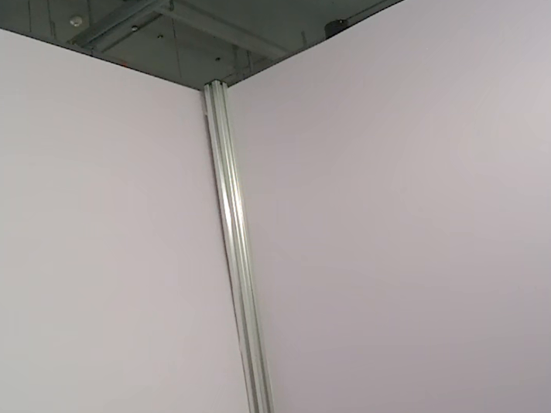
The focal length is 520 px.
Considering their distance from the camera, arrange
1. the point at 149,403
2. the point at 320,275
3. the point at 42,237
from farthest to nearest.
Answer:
the point at 320,275 → the point at 149,403 → the point at 42,237

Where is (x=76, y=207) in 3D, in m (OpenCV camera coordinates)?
(-0.255, 0.004, 0.652)

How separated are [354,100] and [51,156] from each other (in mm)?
424

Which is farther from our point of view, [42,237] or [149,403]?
[149,403]

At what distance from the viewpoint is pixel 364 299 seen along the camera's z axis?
2.469 feet

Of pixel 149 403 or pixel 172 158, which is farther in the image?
pixel 172 158

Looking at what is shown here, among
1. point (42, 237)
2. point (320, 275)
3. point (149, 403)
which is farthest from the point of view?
point (320, 275)

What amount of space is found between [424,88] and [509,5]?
0.431 ft

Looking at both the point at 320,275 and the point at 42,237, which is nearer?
the point at 42,237

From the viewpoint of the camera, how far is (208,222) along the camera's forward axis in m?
0.844

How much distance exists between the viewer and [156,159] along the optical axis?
0.777 metres

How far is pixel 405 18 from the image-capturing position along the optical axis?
727mm

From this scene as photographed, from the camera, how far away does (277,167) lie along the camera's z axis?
0.842 metres

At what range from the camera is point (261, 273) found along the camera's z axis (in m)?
0.856

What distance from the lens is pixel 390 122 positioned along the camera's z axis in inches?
28.98

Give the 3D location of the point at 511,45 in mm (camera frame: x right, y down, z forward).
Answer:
(283, -180, 648)

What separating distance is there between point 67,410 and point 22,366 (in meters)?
0.075

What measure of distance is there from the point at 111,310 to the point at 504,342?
49.3 centimetres

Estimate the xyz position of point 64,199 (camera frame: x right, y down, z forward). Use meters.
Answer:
(-0.266, -0.005, 0.641)

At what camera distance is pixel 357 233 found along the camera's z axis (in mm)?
760

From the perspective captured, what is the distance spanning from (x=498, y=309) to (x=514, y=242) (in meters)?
0.079

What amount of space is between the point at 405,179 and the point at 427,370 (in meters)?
0.239

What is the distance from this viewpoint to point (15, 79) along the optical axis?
24.35 inches
